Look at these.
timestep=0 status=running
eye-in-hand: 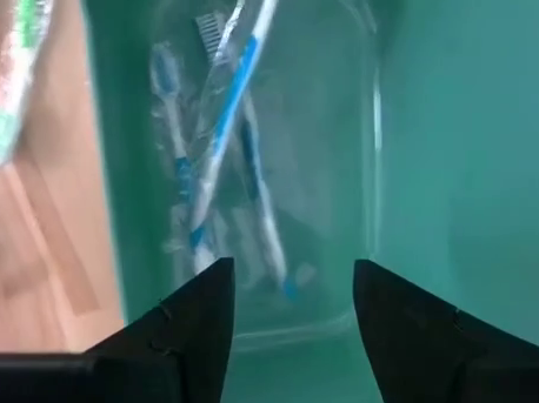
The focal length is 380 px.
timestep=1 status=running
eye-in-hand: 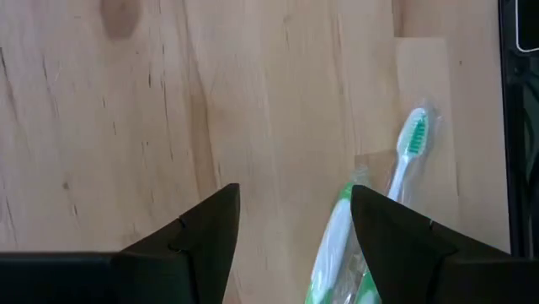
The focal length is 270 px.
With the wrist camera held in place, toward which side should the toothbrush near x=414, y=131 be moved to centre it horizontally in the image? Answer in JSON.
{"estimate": "left"}
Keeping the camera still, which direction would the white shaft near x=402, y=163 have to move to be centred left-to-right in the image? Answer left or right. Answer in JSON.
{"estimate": "left"}
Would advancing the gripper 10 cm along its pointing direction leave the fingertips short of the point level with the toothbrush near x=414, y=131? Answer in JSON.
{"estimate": false}
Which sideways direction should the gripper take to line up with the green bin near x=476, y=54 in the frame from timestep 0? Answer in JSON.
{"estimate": "right"}
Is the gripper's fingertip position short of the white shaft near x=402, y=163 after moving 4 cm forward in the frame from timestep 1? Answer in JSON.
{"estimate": true}
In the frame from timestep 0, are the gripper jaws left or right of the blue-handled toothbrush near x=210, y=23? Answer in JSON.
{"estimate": "right"}
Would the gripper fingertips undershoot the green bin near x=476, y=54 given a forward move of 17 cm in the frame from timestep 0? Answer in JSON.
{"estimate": false}
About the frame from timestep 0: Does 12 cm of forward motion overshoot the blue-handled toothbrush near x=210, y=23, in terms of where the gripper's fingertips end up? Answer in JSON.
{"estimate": false}
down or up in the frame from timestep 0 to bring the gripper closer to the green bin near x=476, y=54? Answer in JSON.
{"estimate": "up"}
